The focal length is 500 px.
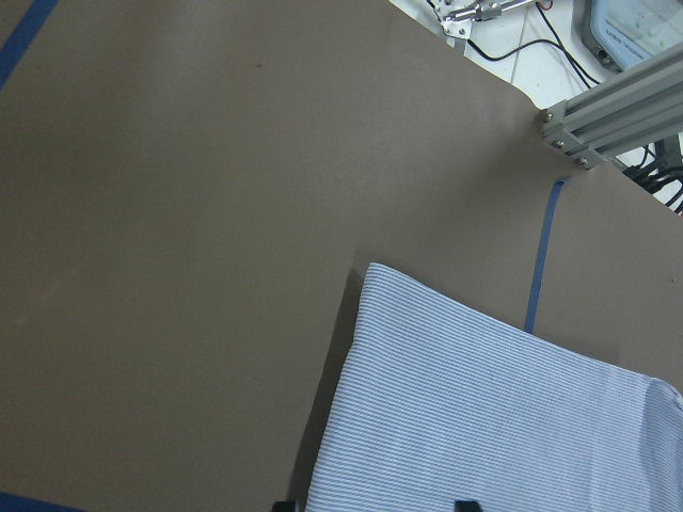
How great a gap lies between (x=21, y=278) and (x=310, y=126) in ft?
0.64

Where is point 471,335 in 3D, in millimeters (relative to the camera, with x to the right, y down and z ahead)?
(97, 58, 375)

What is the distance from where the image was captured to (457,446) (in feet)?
1.14

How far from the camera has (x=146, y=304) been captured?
0.28 metres

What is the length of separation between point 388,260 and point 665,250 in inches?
13.41

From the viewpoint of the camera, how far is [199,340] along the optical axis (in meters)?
0.28

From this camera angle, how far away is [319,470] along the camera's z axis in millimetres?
298

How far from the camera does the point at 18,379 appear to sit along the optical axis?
24.2 centimetres

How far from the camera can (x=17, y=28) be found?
269mm

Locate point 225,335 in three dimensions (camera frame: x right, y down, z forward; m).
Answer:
(-0.068, 0.045, 0.292)

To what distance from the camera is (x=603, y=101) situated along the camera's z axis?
1.289 feet

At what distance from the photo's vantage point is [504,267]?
40.4 centimetres

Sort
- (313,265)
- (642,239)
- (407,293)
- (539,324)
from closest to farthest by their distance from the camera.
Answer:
(313,265) → (407,293) → (539,324) → (642,239)

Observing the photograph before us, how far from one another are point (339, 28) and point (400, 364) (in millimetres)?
250

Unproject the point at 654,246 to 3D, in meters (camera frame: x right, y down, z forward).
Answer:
(0.319, -0.012, 0.505)

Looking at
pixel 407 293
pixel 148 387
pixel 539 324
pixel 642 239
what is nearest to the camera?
pixel 148 387

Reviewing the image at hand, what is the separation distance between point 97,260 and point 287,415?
14.0 cm

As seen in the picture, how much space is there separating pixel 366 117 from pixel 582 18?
0.52 m

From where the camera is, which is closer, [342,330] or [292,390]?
[292,390]

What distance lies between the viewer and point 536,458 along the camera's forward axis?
0.38 meters

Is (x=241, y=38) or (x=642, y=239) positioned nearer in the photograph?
(x=241, y=38)

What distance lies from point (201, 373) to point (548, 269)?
30.0 centimetres
